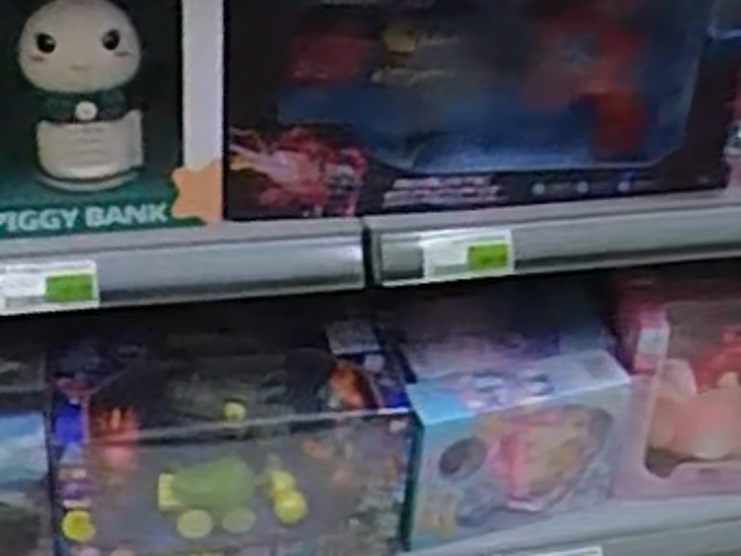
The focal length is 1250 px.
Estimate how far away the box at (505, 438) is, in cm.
128.0
